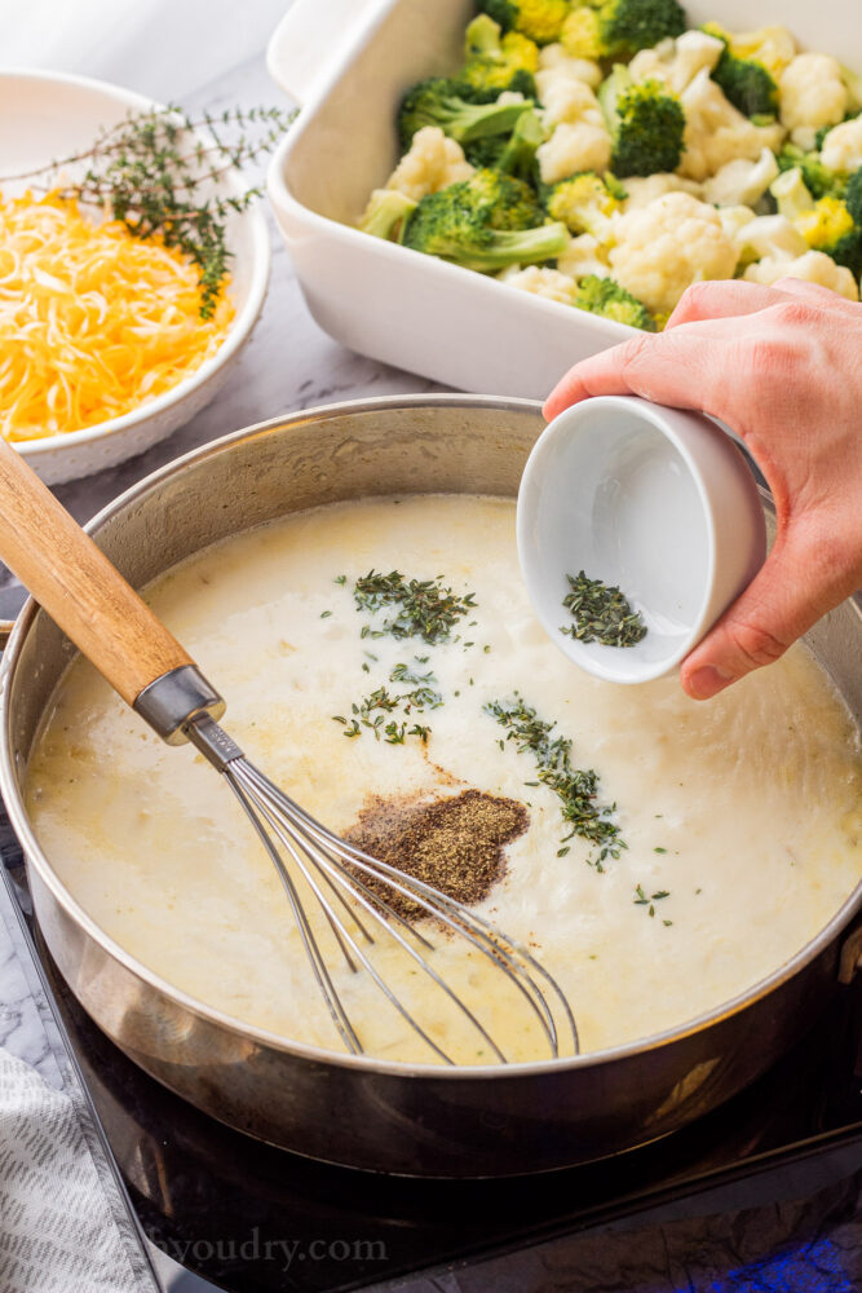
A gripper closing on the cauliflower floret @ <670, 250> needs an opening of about 4.6cm.
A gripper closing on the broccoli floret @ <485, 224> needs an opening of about 4.1cm.
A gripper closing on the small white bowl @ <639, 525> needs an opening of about 7.6cm.
